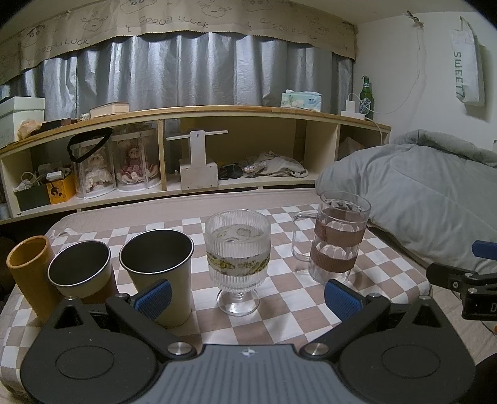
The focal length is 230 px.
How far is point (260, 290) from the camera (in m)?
0.323
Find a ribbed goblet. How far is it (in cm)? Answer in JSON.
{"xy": [238, 258], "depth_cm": 22.8}
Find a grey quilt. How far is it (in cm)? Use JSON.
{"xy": [419, 198], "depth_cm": 49.0}
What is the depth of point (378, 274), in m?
0.346
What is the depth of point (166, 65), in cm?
79.7
